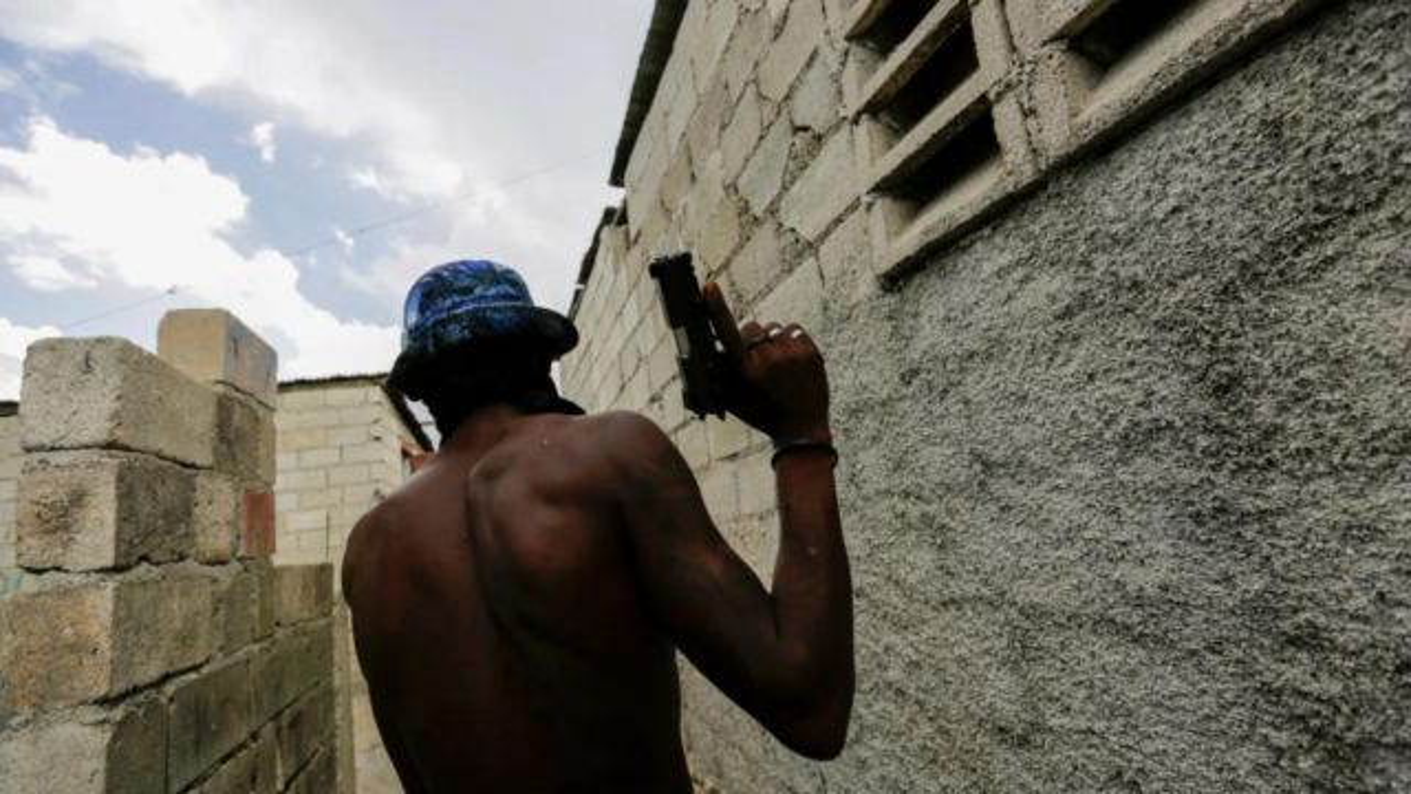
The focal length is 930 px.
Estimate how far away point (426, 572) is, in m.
1.093
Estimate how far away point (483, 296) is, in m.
1.181
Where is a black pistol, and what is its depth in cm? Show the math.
Location: (691, 334)
Edges: (669, 254), (713, 413)
Size in the image = sqrt((713 - 669)^2 + (413 - 254)^2) = 165 px
True size: about 19.3 cm
Depth = focal length * true size / size in the image = 930 * 19.3 / 165 = 108.8 cm
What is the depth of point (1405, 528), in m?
0.862
